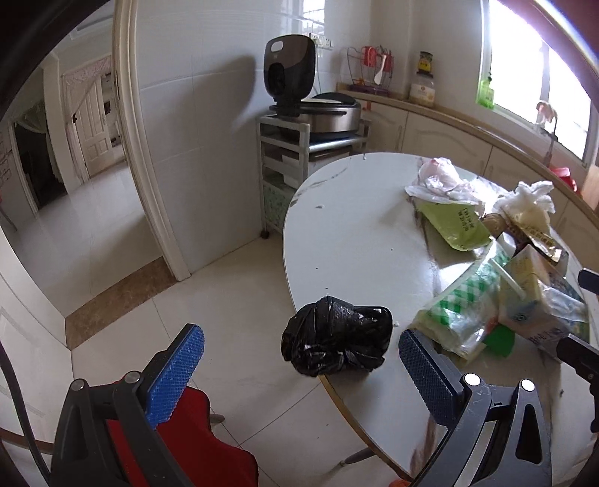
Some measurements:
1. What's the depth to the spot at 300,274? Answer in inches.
8.1 inches
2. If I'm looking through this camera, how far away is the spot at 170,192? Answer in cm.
75.9 centimeters
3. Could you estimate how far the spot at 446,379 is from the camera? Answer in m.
0.067 meters
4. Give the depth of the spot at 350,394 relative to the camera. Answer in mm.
131 millimeters
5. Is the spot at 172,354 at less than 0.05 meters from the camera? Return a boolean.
False
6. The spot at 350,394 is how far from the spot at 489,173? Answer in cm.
100.3 centimeters
